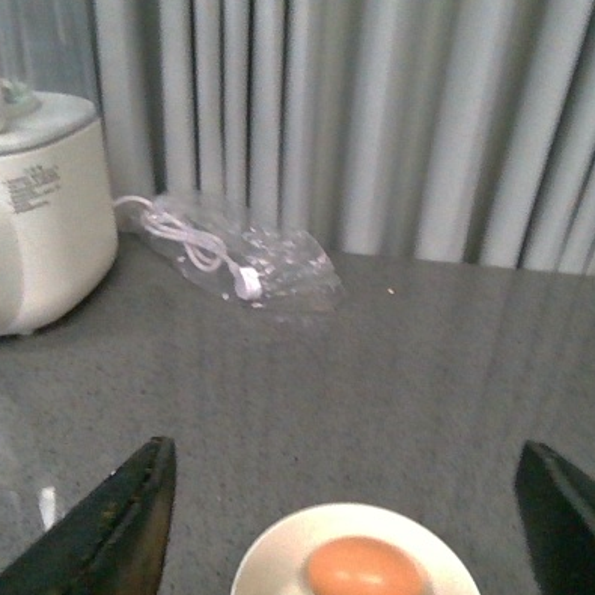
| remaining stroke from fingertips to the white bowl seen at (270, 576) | 12cm |
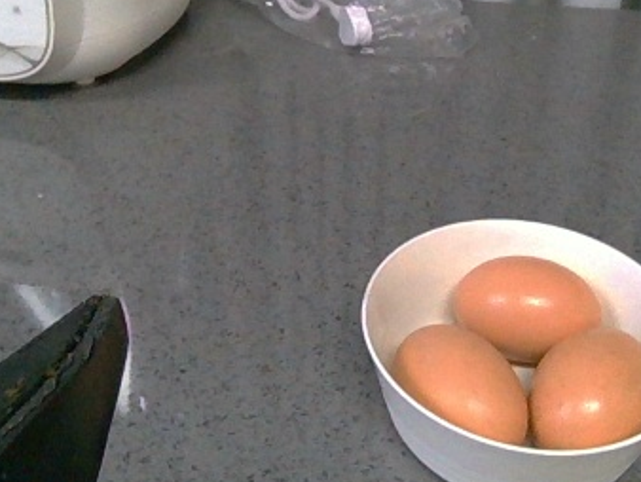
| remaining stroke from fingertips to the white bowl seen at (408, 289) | 16cm |
